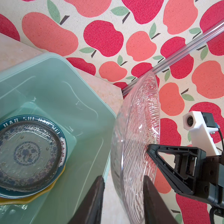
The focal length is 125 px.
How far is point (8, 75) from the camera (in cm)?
20.1
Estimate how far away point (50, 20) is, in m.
0.429
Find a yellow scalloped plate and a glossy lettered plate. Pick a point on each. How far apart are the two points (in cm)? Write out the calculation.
Yellow scalloped plate: pixel (4, 202), depth: about 25.5 cm
Glossy lettered plate: pixel (30, 119), depth: about 33.6 cm
Offset across the image: about 15.1 cm
Depth offset = 33.6 - 25.5 = 8.1 cm
Straight-line distance = sqrt(offset across the image^2 + depth offset^2) = sqrt(15.1^2 + 8.1^2) = 17.1 cm
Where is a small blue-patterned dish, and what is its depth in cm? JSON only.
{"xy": [24, 153], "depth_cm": 30.5}
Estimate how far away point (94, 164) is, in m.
0.309
